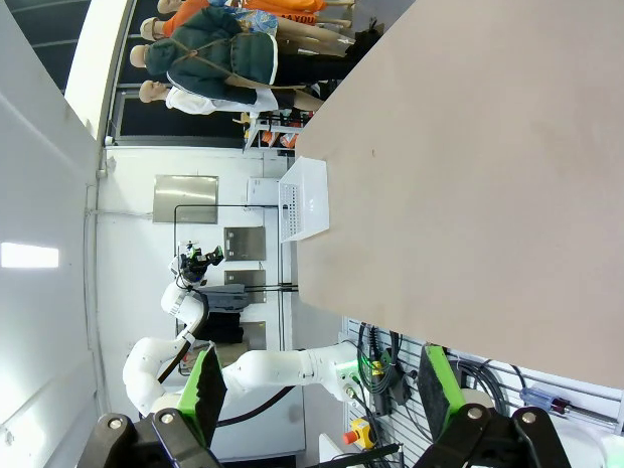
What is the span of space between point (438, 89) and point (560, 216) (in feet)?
0.963

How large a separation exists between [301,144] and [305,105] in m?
1.501

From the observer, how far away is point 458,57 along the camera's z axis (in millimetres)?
467

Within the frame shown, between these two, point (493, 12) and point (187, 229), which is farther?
point (187, 229)

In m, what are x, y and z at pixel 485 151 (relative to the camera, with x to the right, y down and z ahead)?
(0.227, -0.110, 0.436)

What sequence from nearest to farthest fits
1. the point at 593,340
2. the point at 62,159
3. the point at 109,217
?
the point at 593,340, the point at 62,159, the point at 109,217

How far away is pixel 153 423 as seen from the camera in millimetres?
87

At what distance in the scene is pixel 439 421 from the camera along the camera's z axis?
99mm

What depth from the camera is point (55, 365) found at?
2.464 meters

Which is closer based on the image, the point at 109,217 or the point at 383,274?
the point at 383,274

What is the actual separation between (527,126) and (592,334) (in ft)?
0.795

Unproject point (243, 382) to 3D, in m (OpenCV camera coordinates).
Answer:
(-0.189, 0.405, 0.929)

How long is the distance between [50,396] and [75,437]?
0.704 metres

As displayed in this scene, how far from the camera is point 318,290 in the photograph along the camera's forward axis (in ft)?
3.508

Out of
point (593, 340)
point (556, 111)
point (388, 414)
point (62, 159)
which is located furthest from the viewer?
point (62, 159)

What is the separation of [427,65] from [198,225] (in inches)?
151.31

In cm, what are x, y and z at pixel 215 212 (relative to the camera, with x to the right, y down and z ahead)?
(-111.7, -24.8, 415.5)

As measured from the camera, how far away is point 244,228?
4237mm

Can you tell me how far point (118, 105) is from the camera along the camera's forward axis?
3.836 m

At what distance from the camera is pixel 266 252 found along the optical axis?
14.081ft

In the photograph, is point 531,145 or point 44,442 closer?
point 531,145

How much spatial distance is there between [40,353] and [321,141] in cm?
273.6

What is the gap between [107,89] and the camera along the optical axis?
139.12 inches
